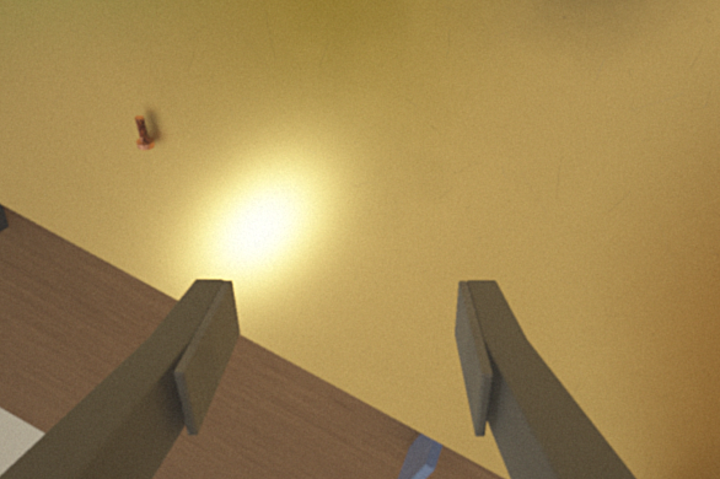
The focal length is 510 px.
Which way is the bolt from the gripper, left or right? Hmm, left.
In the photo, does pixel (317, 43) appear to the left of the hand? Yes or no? yes
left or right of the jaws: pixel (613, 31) Right, I think.
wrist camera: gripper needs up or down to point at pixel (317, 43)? Should be up.
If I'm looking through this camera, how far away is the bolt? It's about 35 cm away.
